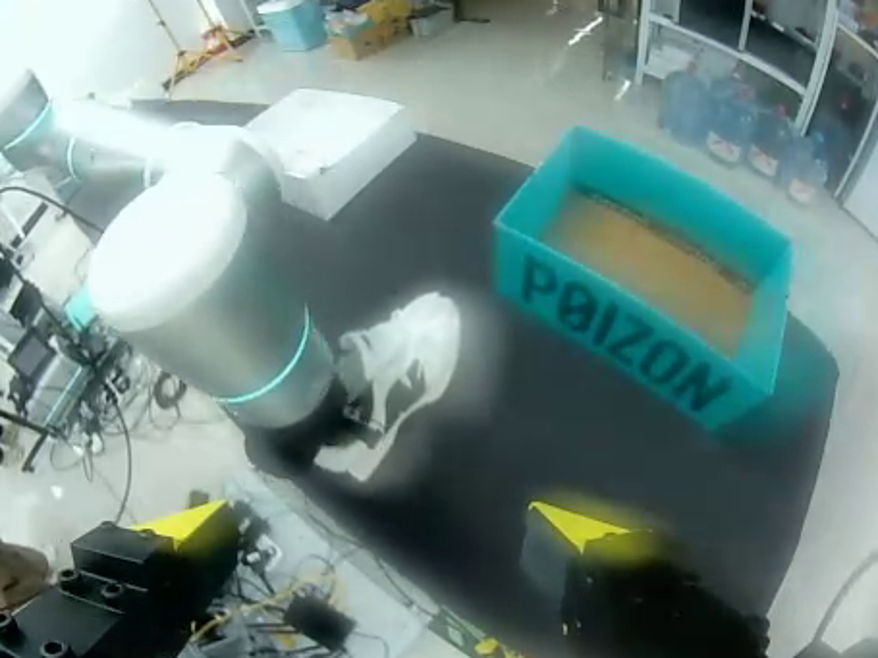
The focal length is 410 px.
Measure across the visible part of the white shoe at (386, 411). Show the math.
Real span ≈ 22.6 cm
Endpoints: (374, 470), (408, 306)
Span in pixels = √((408 - 374)² + (470 - 306)²) = 167 px
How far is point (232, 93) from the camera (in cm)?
292.1
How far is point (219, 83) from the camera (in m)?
3.155
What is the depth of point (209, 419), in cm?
154.1
